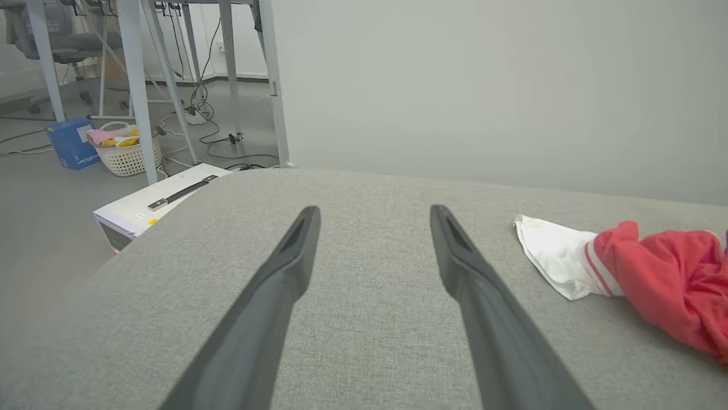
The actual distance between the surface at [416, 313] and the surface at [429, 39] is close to 53 cm.
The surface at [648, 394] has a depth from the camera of 18 cm.
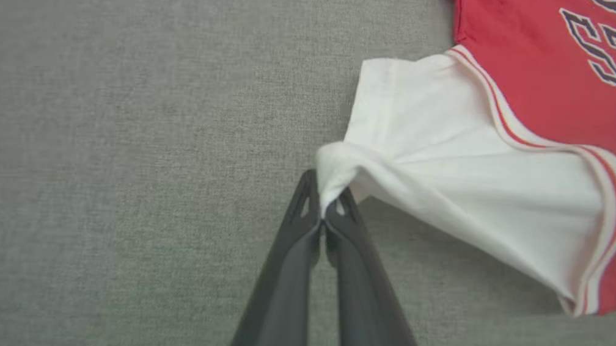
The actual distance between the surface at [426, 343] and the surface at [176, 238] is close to 12 cm.
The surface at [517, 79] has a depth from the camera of 16 cm.
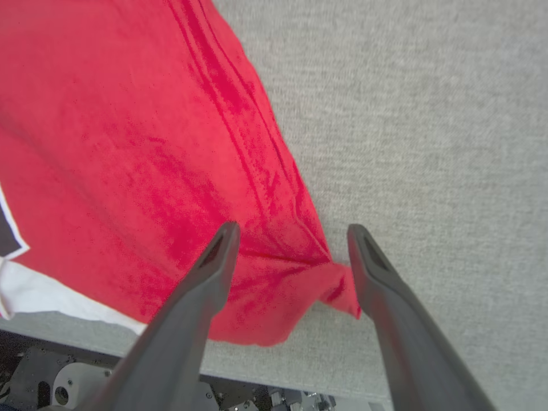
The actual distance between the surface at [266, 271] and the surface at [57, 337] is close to 14 cm.
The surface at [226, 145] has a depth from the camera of 13 cm.
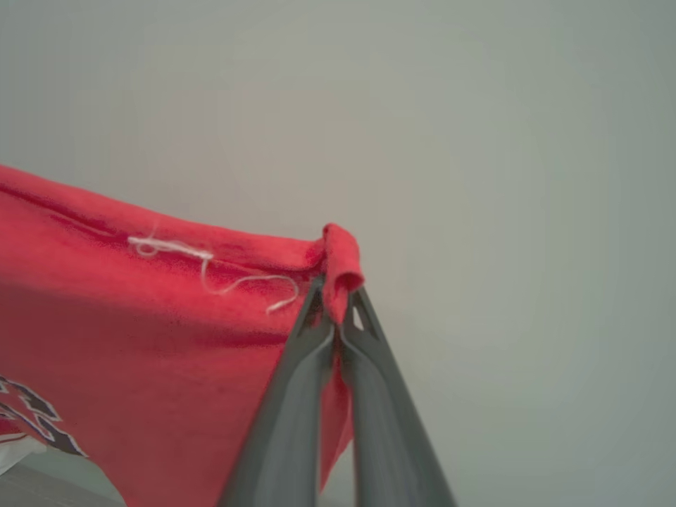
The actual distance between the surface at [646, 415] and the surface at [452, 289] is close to 22 cm.
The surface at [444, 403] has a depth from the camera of 34 cm.
